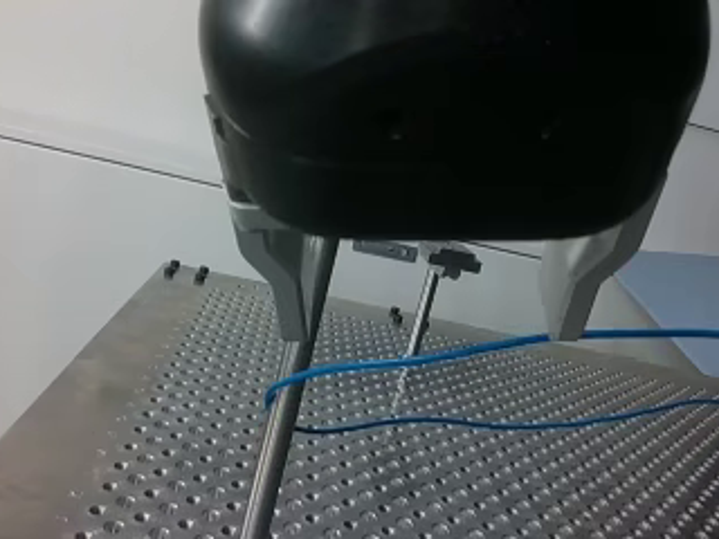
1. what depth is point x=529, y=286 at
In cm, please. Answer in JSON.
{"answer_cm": 124.3}
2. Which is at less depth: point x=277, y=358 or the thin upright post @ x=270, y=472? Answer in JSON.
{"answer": "thin upright post @ x=270, y=472"}
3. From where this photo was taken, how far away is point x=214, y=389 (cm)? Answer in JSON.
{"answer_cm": 46.6}
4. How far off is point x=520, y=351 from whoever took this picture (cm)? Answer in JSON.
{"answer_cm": 72.4}
